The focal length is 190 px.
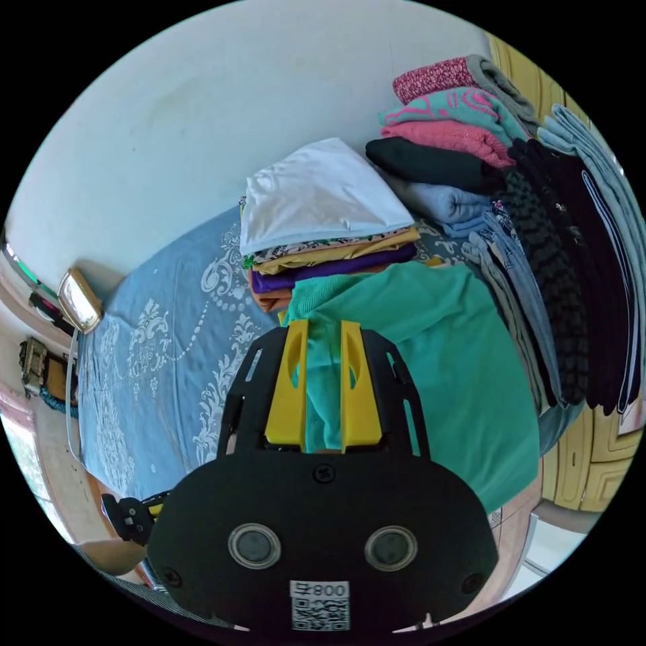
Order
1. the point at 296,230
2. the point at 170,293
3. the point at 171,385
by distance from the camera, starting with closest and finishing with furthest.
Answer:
the point at 296,230 → the point at 171,385 → the point at 170,293

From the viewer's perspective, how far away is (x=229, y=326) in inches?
22.55

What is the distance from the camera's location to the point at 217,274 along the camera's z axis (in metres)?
0.675

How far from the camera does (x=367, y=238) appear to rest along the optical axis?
449mm

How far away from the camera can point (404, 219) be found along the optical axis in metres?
0.414

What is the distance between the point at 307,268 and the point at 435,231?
1.620 ft

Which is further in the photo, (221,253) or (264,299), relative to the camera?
(221,253)

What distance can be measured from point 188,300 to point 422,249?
908 millimetres

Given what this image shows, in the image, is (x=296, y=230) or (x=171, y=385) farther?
(x=171, y=385)

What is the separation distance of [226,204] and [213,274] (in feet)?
1.604

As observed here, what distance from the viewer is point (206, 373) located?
0.523m

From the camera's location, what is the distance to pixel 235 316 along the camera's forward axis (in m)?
0.584

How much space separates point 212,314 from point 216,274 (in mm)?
187

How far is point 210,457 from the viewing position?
0.414 metres

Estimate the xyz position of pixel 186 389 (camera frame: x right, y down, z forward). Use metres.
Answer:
(-0.470, 0.202, 0.512)

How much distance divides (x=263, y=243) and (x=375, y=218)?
286 mm

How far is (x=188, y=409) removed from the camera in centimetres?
48.3

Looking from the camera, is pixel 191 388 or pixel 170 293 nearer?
pixel 191 388

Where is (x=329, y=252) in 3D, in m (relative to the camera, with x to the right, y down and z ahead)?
(0.007, -0.190, 0.449)

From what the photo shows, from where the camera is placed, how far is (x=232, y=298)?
0.614 meters

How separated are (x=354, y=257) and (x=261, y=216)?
263mm

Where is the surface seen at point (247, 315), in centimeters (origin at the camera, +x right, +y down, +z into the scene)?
(-25.4, -4.1, 57.5)

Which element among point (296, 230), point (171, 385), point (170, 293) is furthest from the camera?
point (170, 293)
